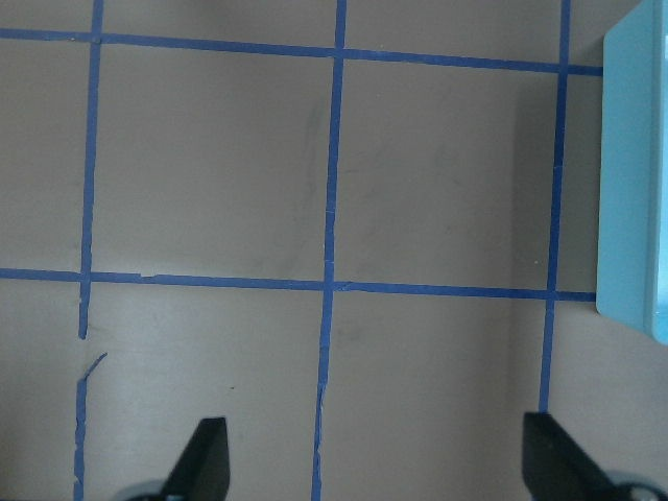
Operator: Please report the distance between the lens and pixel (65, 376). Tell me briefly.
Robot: The range from the camera to pixel (65, 376) is 49.3 centimeters.
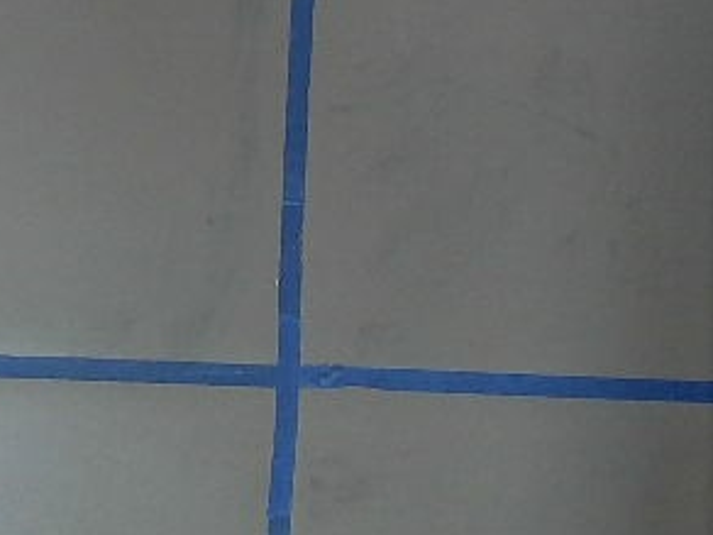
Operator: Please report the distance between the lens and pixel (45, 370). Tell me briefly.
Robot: The range from the camera to pixel (45, 370) is 49.3 centimeters.
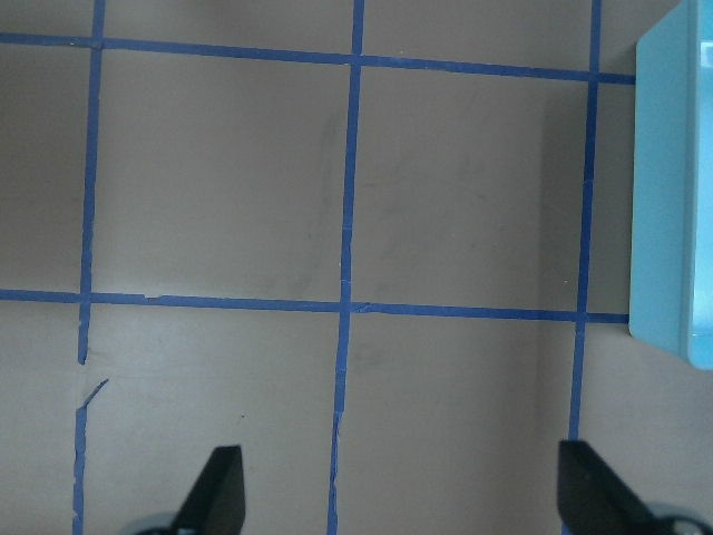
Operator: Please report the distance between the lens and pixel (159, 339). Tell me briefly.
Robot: The range from the camera to pixel (159, 339) is 49.5 centimeters.
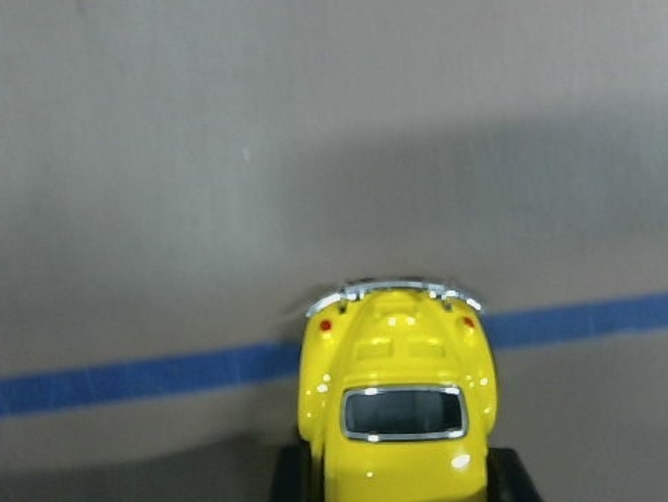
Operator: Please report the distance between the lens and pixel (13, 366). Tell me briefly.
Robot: The range from the camera to pixel (13, 366) is 15.7 centimeters.
